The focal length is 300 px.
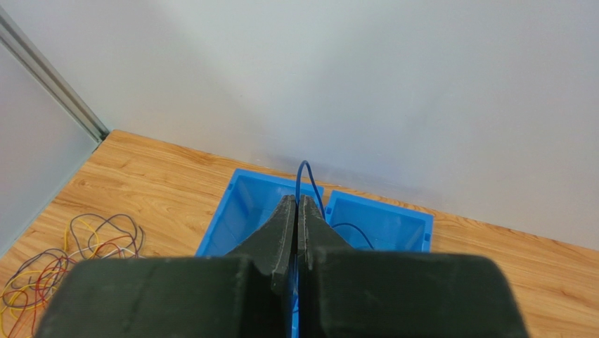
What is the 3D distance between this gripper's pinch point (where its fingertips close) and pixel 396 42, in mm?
259

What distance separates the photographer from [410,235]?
1.581 ft

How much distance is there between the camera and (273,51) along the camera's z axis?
393mm

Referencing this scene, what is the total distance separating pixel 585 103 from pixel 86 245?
2.544 ft

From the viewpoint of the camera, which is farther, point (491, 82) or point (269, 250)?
point (491, 82)

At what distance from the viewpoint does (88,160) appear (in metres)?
0.688

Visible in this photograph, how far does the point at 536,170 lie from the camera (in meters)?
0.405

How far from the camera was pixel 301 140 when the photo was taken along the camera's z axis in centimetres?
52.3

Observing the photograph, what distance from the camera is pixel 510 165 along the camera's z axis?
16.34 inches

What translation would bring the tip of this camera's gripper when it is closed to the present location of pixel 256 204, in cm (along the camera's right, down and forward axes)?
(-7.2, 5.3, 42.1)

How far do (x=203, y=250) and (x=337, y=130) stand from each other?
0.267m

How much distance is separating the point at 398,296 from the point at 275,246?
5.7cm

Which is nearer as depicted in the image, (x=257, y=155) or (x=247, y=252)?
(x=247, y=252)

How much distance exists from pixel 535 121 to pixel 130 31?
0.555 meters

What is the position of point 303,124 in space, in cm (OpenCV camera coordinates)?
(1.2, -6.7, 49.0)

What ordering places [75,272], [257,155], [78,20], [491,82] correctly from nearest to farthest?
[75,272] < [491,82] < [78,20] < [257,155]

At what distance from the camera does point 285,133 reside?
1.719 feet

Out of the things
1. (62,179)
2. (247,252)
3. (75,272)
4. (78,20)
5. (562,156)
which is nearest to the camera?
(75,272)

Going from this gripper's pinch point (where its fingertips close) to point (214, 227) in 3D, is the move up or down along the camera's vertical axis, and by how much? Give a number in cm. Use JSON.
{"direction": "down", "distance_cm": 7.4}

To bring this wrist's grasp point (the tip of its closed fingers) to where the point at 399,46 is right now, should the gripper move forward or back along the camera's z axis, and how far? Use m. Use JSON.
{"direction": "forward", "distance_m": 0.180}

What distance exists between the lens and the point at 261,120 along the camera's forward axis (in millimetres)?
517

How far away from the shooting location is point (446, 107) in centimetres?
37.3

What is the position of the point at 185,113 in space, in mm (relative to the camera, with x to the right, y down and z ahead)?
(-211, -102, 576)

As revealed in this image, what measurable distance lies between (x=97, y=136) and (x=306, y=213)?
810 millimetres

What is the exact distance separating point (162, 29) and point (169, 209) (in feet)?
1.100

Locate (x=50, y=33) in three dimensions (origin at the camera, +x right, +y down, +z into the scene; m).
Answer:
(-0.422, -0.229, 0.517)

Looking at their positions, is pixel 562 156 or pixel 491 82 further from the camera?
pixel 562 156
